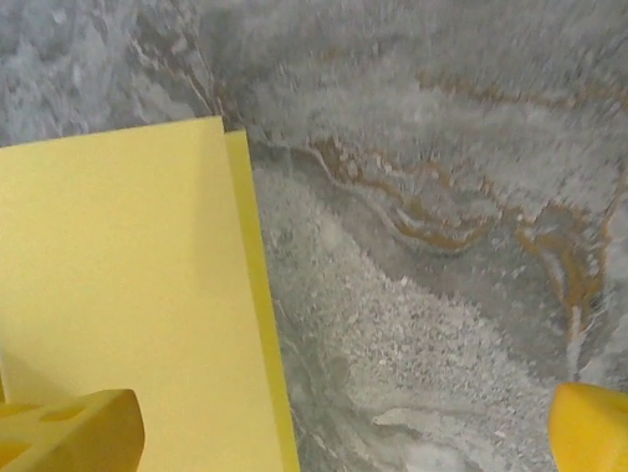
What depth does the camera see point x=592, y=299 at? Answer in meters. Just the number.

0.130

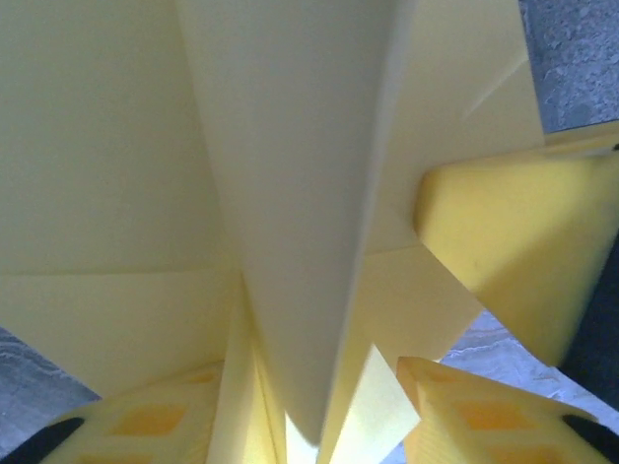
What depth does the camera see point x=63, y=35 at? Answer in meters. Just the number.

0.070

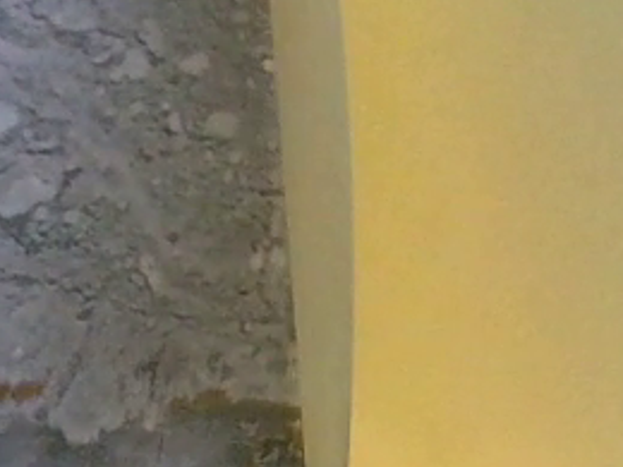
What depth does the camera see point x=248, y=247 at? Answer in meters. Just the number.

0.109

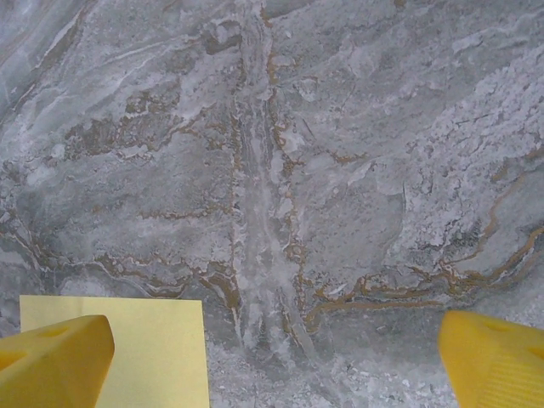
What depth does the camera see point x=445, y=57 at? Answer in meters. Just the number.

0.146

